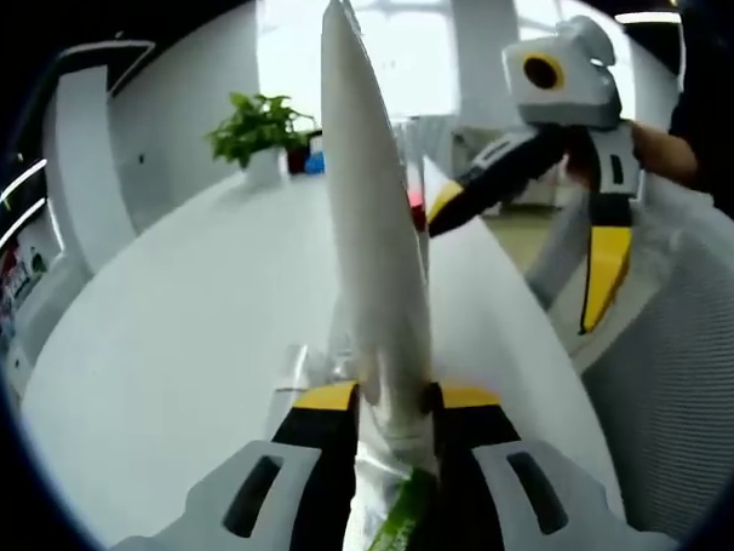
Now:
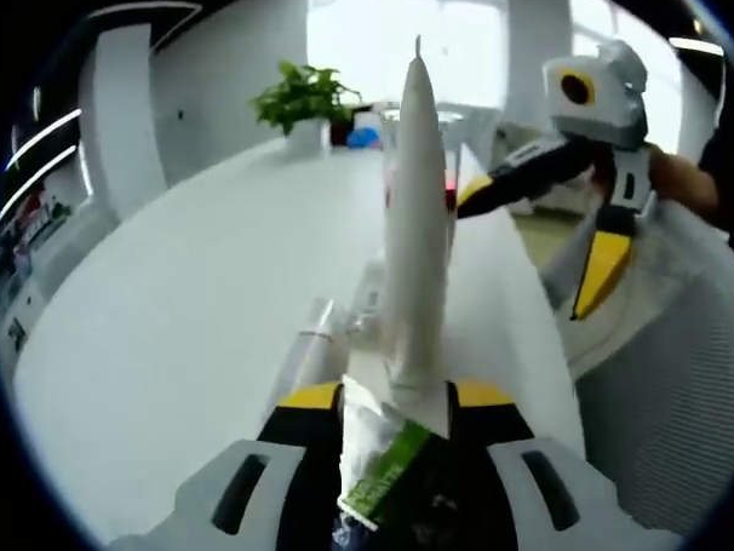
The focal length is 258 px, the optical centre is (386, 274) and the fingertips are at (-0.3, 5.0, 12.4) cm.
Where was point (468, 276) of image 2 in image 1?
[451, 298]
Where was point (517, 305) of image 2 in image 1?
[508, 318]
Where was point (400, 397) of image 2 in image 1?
[397, 446]
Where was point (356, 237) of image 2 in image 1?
[325, 271]
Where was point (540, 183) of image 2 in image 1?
[516, 182]
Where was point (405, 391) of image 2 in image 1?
[402, 440]
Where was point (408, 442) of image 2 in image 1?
[417, 491]
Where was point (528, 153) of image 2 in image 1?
[498, 151]
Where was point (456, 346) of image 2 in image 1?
[449, 373]
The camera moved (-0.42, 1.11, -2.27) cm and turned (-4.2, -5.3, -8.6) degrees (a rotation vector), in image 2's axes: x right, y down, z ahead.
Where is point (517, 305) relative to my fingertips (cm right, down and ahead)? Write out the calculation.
In image 1: (508, 318)
Lens distortion: too large to triangulate
Depth ≈ 23.2 cm
Right of the camera ≈ 13.1 cm
Down from the camera ≈ 3.2 cm
From the fingertips = (right, down, depth) − fingertips = (13.1, 3.2, 23.2) − (-0.3, 5.0, 12.4) = (13.4, -1.8, 10.8) cm
Is that point where the fingertips would close? no
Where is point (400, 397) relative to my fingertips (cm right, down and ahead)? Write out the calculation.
In image 1: (397, 446)
Lens distortion: too large to triangulate
Depth ≈ 15.7 cm
Right of the camera ≈ 0.9 cm
Down from the camera ≈ 8.2 cm
From the fingertips = (right, down, depth) − fingertips = (0.9, 8.2, 15.7) − (-0.3, 5.0, 12.4) = (1.2, 3.2, 3.3) cm
Is that point where the fingertips would close? no
